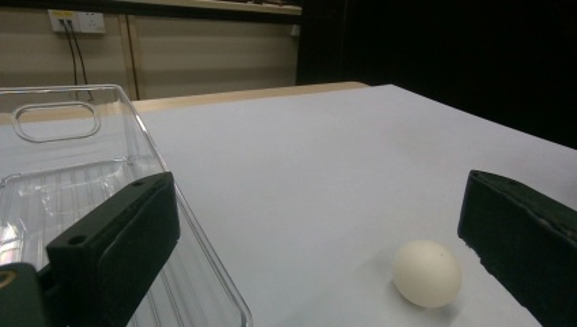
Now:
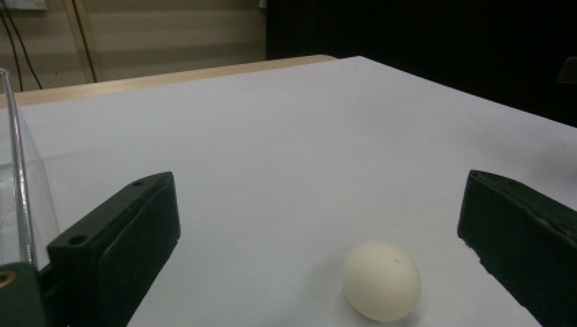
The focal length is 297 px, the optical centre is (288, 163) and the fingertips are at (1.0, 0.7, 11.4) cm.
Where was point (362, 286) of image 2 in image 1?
[412, 274]
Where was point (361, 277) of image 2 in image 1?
[410, 266]
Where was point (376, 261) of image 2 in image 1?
[424, 254]
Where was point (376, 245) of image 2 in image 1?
[422, 242]
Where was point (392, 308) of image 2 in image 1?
[438, 295]
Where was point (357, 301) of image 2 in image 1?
[405, 289]
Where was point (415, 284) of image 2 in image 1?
[457, 274]
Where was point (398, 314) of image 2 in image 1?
[443, 300]
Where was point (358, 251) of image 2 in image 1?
[406, 247]
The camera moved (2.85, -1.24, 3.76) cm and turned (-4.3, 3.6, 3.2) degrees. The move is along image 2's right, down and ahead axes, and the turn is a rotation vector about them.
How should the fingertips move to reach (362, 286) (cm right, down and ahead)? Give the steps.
Match in image 1: (412, 274)
Lens distortion: small
With the camera's turn undone = (412, 274) rotated by (4.3, -3.6, -3.2) degrees = (393, 241)
Shift in y = 241 - 286 = -45 px
Pixels from centre = 241 - 163 = 78 px
Depth = (focal length · move down - pixels from centre · move ahead) / shift = (297 · (-1.24) - 78 · 3.76) / (-45) = (-368.28 - 293.28) / (-45) = -661.56 / (-45) = 14.7 cm
Right of the camera = (x - centre x) · depth / focal length = (362 - 288) · 14.7 / 297 = 3.7 cm
Down from the camera = (y - centre y) · depth / focal length = (286 - 163) · 14.7 / 297 = 6.1 cm
Offset = (right, down, depth) - fingertips = (3.7, 6.1, 14.7) - (1.0, 0.7, 11.4) = (2.7, 5.4, 3.3) cm
Would the fingertips close on that exact spot? no
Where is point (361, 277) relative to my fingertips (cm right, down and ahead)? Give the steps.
Match in image 1: (410, 266)
Lens distortion: small
With the camera's turn undone = (410, 266) rotated by (4.3, -3.6, -3.2) degrees = (391, 233)
Shift in y = 233 - 277 = -44 px
Pixels from centre = 233 - 163 = 70 px
Depth = (focal length · move down - pixels from centre · move ahead) / shift = (297 · (-1.24) - 70 · 3.76) / (-44) = (-368.28 - 263.2) / (-44) = -631.48 / (-44) = 14.4 cm
Right of the camera = (x - centre x) · depth / focal length = (361 - 288) · 14.4 / 297 = 3.5 cm
Down from the camera = (y - centre y) · depth / focal length = (277 - 163) · 14.4 / 297 = 5.5 cm
Offset = (right, down, depth) - fingertips = (3.5, 5.5, 14.4) - (1.0, 0.7, 11.4) = (2.5, 4.8, 3.0) cm
Would the fingertips close on that exact spot? no
